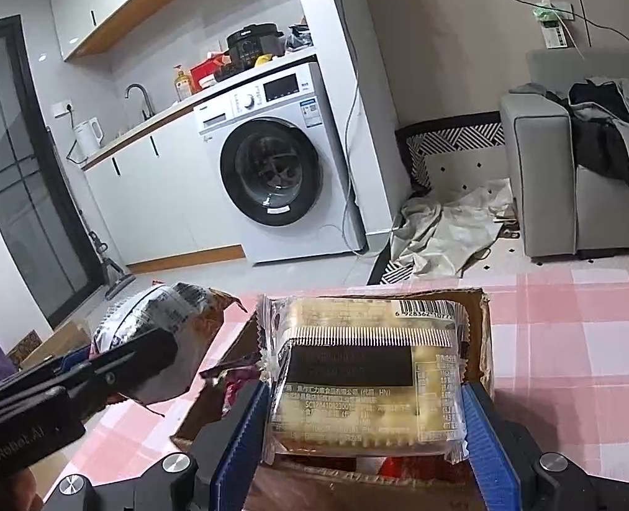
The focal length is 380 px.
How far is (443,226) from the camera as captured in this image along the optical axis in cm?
174.7

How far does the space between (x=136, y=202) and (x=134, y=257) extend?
1.612 ft

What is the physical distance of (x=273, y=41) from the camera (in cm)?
173.0

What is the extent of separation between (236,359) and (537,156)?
1213mm

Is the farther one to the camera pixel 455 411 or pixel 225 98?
pixel 225 98

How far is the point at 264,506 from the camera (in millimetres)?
243

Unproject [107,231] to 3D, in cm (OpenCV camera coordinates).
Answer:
(-158.7, -21.8, 261.2)

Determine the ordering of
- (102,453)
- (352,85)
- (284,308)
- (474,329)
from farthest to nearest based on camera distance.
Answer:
(352,85), (102,453), (474,329), (284,308)

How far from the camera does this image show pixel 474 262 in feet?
4.708

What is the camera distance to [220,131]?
1749mm

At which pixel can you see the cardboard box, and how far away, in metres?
[377, 505], 0.174 metres

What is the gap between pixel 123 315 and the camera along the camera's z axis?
174mm

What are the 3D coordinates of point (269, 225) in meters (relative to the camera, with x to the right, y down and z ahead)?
(-0.222, -0.147, 1.861)

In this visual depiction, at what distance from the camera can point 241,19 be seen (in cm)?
187.9

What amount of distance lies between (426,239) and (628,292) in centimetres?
138.0

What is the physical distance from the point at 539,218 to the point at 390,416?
136.2 centimetres

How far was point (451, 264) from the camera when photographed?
1.460m

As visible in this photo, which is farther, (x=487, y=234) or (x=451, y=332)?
(x=487, y=234)
